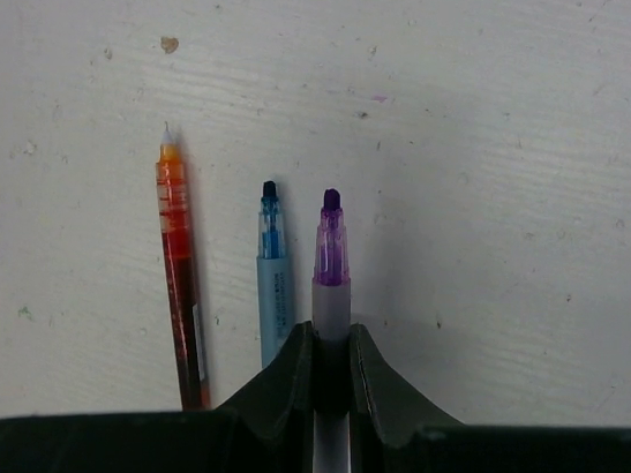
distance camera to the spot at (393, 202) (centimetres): 15
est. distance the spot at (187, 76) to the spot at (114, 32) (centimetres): 3
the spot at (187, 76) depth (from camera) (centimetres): 16
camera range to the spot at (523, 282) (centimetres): 14
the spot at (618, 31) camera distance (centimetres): 13
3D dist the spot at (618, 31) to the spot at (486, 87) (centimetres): 4
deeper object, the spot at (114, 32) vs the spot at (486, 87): spot at (114, 32)
